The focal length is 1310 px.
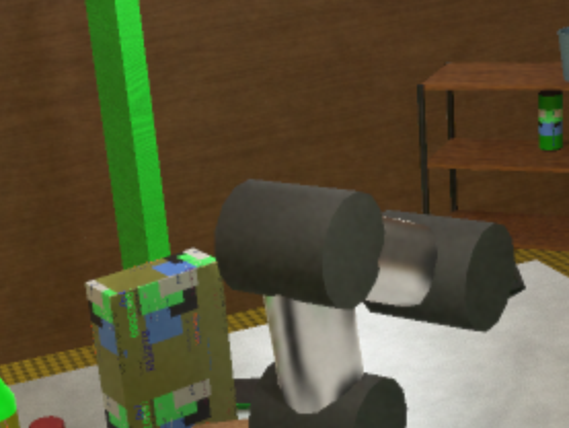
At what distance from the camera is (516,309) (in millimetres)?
1860

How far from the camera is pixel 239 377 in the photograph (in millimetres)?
1725

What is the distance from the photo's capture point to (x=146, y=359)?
1.49 m

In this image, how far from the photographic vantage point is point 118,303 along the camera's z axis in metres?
1.45
